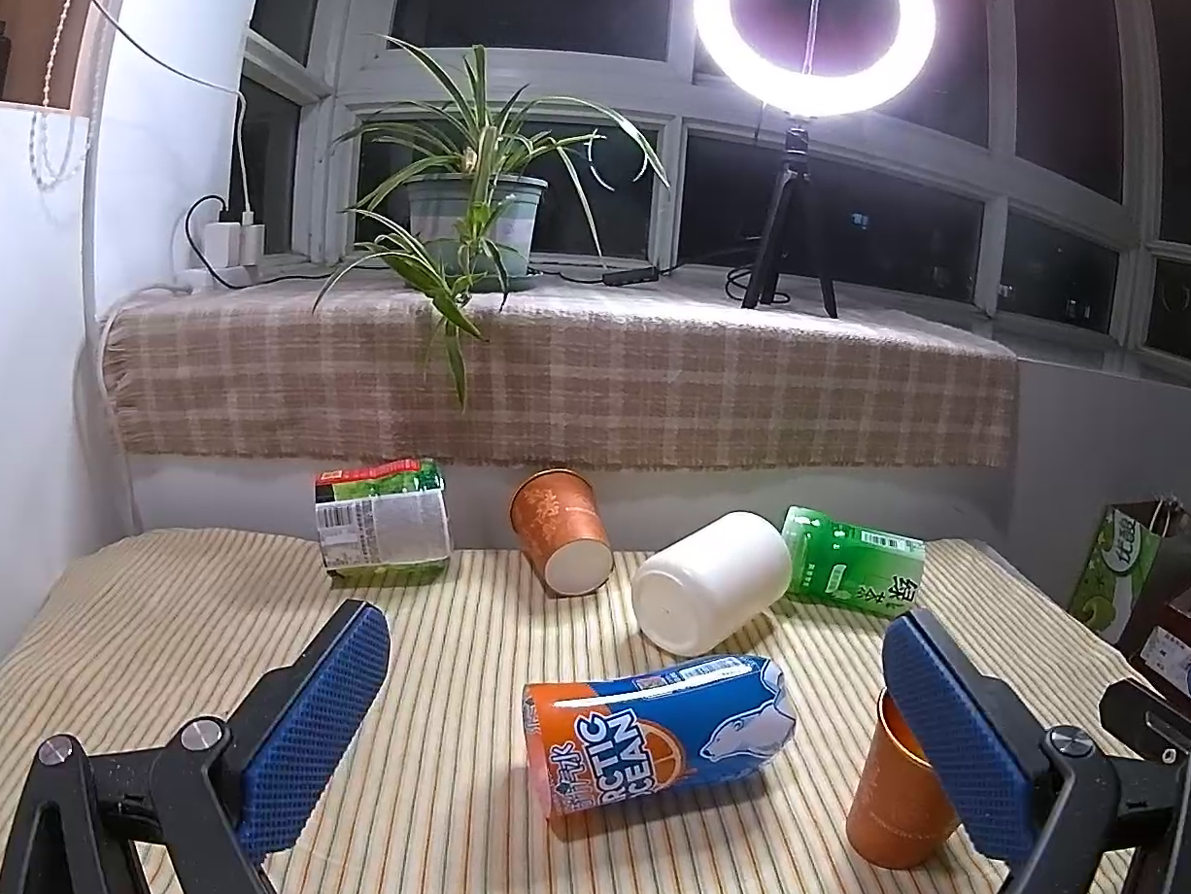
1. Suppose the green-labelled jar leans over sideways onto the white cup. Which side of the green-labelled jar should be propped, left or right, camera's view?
Right
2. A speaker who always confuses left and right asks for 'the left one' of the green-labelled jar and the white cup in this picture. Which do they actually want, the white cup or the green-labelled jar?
The white cup
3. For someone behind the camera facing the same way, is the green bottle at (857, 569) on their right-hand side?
Yes
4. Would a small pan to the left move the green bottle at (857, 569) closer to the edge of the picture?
Yes
